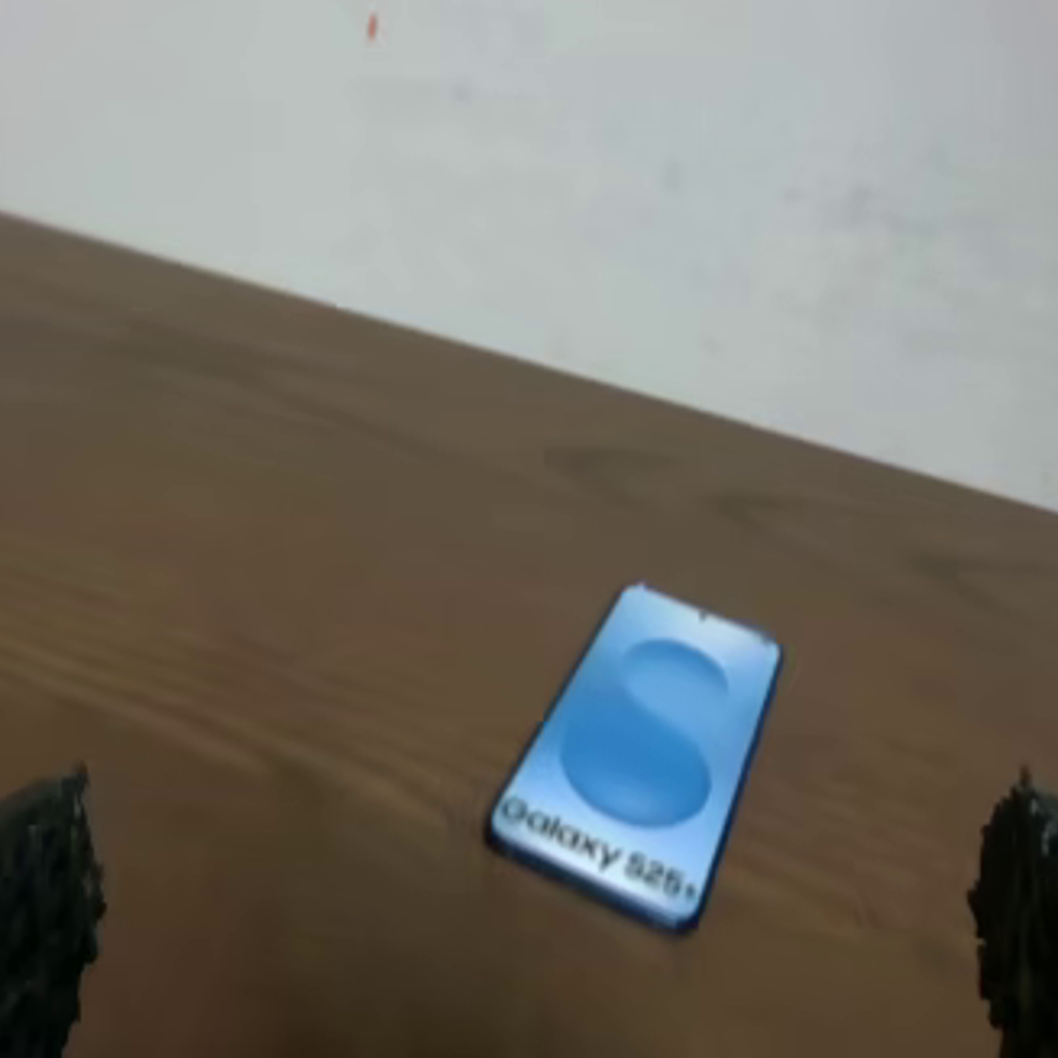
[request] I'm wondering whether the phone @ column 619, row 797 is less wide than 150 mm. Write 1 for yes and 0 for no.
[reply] 1
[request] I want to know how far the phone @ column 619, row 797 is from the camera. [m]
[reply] Around 0.363 m.
